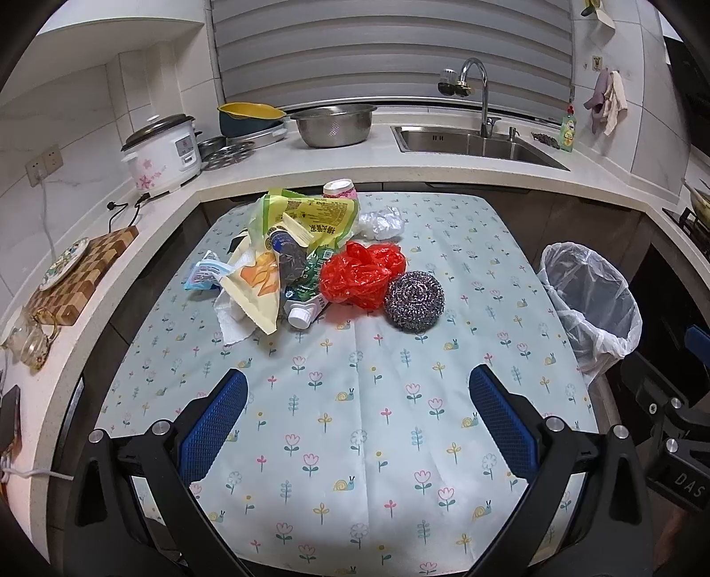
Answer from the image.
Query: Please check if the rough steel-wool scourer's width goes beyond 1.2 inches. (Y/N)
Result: Y.
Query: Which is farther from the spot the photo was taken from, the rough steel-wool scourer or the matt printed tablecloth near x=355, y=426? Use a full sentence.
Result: Between the rough steel-wool scourer and the matt printed tablecloth, the object deeper in the scene is the rough steel-wool scourer.
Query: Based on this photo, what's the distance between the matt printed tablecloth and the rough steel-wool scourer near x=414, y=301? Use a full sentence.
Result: The actual distance between the matt printed tablecloth and the rough steel-wool scourer is close to 6.3 inches.
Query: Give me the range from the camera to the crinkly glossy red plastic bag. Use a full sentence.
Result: The range from the camera to the crinkly glossy red plastic bag is 12.5 inches.
